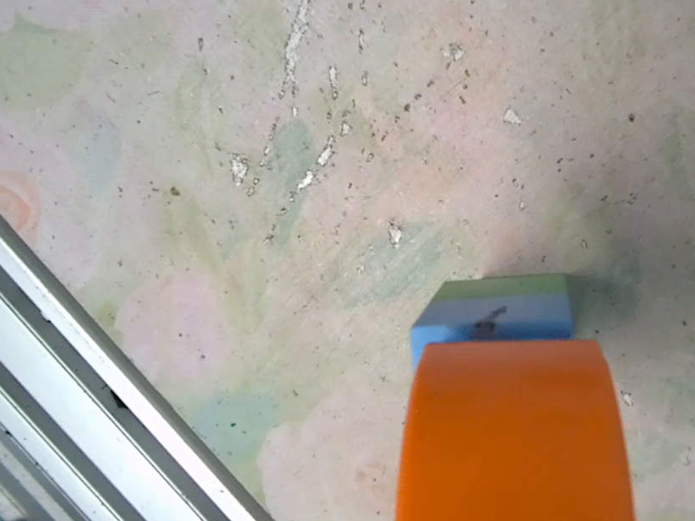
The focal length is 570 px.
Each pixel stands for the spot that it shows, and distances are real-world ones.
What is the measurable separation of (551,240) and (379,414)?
0.098m

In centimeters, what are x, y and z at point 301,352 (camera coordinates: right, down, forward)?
(-1.5, 3.5, 25.1)

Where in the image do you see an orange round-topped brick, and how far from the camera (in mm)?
[513,496], 74 mm

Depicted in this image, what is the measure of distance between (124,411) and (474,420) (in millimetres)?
232

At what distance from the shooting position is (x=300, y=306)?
0.812 feet

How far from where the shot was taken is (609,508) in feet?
0.232

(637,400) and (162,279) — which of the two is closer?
(637,400)

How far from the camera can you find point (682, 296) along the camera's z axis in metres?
0.198

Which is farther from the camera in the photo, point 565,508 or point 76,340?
point 76,340

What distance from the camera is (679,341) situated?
0.201 m

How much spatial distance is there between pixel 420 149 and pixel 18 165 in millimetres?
166

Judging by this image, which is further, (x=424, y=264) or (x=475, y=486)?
(x=424, y=264)

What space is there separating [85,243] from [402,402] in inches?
5.68

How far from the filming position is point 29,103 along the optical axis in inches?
10.59

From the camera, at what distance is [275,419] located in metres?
0.260

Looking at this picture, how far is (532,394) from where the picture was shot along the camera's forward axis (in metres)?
0.083

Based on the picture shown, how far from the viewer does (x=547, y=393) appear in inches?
3.26

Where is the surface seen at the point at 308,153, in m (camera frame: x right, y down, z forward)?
(-0.012, -0.039, 0.235)
